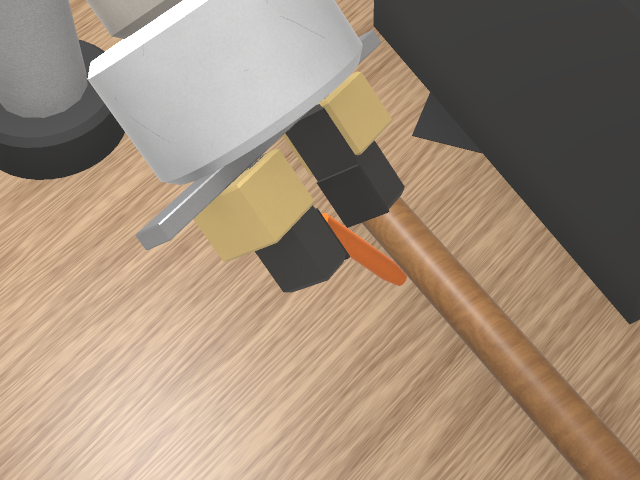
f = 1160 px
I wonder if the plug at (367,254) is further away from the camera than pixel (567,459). no
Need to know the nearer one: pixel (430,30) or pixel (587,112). pixel (587,112)
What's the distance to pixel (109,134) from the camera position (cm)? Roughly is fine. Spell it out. sixty-six centimetres
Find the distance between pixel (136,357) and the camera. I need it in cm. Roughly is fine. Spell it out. fifty-nine centimetres
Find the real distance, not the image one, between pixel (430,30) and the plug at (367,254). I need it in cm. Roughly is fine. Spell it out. thirty centimetres
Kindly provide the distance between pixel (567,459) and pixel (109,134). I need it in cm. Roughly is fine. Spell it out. thirty-one centimetres
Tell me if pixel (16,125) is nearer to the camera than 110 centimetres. yes
